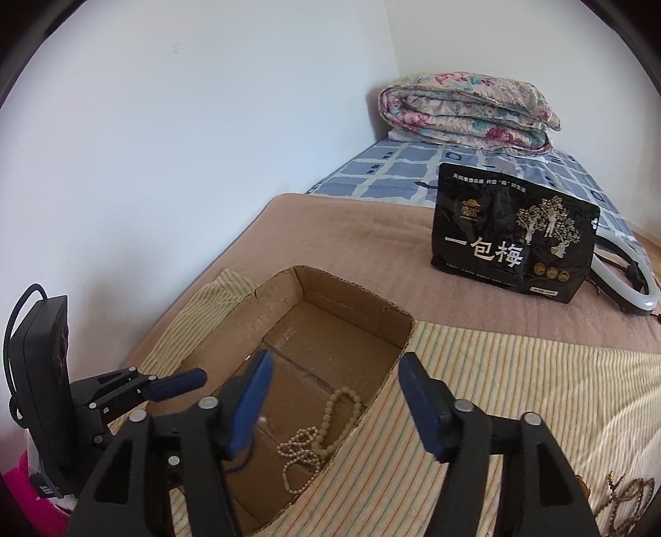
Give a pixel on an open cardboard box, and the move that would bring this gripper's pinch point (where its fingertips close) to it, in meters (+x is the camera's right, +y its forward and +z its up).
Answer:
(363, 299), offset (0.031, 0.131, 0.024)

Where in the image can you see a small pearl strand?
(297,448)

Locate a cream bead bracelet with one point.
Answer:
(330,413)

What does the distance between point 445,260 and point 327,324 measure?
18.7cm

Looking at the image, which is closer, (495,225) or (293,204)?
(495,225)

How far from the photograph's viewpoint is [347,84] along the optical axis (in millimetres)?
683

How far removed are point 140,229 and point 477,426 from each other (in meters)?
0.467

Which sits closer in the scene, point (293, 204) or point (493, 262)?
point (493, 262)

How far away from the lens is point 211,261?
0.474 meters

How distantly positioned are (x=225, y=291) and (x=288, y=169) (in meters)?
0.379

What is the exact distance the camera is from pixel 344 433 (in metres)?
0.203

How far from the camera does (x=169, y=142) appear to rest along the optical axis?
0.315m

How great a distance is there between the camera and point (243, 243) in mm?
483

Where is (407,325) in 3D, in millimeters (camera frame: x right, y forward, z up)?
(70, 230, -36)

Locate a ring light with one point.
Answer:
(628, 281)

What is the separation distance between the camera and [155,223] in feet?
1.135

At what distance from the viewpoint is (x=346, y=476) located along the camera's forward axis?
184 mm

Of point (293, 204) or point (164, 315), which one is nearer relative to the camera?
point (164, 315)

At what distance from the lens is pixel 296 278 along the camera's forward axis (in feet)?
1.025

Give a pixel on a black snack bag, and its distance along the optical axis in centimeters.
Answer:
(512, 239), 26.0 centimeters

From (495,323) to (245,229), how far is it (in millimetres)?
504

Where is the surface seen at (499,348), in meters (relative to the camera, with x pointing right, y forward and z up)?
(0.190, 0.238, -0.070)
